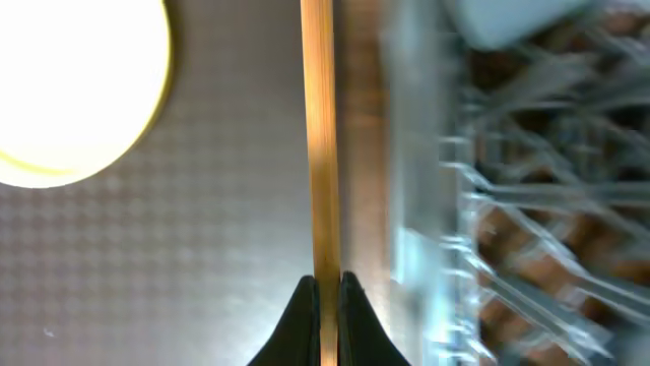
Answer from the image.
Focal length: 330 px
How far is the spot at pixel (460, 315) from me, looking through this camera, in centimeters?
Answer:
Close to 20.6cm.
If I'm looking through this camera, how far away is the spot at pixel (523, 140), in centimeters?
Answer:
The depth is 20.3cm.
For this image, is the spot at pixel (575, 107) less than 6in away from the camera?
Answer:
nope
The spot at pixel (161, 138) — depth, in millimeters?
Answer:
Approximately 239mm.
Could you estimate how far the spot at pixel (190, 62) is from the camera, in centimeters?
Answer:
Roughly 23.8cm.
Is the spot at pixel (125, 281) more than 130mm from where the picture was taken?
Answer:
yep
